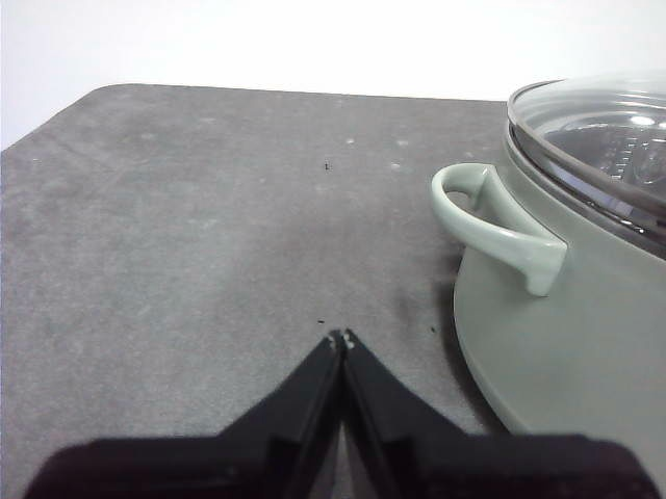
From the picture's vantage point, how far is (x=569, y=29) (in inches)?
27.60

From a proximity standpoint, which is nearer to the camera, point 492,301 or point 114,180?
point 492,301

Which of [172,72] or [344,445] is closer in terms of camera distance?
[344,445]

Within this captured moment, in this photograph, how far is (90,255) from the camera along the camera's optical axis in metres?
0.35

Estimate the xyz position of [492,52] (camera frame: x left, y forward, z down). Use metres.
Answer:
(-0.229, 0.716, -0.299)

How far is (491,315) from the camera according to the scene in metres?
0.22

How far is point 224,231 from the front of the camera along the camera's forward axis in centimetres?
38.7

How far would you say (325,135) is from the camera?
0.58 metres

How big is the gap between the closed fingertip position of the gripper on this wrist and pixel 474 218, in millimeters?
85

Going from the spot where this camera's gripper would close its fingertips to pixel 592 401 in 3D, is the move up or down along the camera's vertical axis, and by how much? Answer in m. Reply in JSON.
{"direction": "down", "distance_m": 0.030}

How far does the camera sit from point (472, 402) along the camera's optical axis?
260 mm

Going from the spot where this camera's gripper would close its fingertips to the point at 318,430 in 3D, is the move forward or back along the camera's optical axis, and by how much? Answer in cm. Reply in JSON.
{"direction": "back", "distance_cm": 4.1}

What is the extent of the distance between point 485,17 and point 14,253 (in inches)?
25.93

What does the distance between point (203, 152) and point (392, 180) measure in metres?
0.21

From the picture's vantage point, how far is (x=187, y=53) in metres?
0.70

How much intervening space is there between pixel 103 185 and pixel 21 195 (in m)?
0.07

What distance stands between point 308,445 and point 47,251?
1.129 feet

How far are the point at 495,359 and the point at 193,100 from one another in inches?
23.25

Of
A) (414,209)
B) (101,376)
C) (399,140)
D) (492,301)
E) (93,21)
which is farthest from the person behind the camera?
(93,21)

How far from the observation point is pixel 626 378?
6.42 inches

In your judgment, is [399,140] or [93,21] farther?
[93,21]

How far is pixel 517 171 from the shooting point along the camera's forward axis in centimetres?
20.5

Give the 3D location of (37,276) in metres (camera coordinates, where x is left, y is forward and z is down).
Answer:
(0.208, 0.326, 0.018)

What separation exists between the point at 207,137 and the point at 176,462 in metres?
0.54

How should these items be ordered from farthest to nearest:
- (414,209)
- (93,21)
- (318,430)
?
(93,21) > (414,209) > (318,430)

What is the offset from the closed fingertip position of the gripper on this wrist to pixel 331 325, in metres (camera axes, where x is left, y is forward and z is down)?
(0.006, 0.170, 0.022)

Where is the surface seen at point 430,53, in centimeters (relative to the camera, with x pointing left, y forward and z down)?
(-13.4, 71.3, -29.6)
